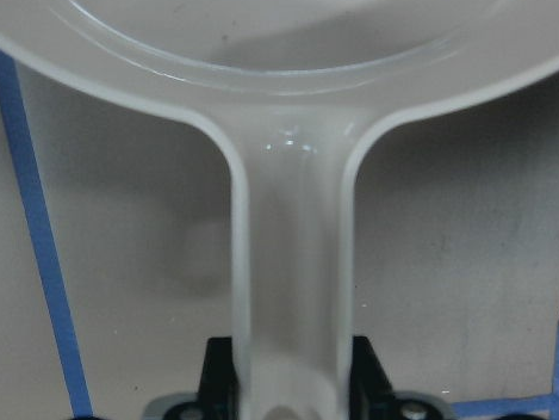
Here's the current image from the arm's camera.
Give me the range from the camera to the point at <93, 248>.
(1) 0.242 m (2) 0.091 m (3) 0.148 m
1
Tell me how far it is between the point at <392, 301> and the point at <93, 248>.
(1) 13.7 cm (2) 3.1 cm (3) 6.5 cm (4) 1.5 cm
1
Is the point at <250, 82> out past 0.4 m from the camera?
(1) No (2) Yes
1
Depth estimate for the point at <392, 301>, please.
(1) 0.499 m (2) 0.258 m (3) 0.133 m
2
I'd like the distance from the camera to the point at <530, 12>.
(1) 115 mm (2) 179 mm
2
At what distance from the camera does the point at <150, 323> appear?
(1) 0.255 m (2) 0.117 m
1
